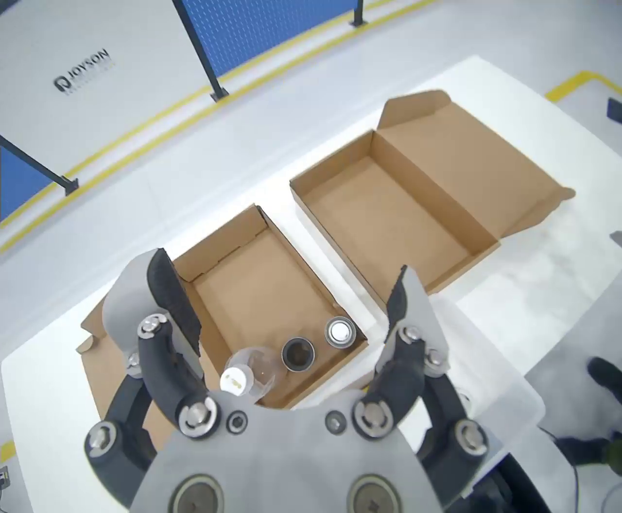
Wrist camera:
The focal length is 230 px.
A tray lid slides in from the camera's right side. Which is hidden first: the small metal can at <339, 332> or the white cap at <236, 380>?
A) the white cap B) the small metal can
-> B)
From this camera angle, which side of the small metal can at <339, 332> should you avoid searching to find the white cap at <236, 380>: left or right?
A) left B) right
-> B)
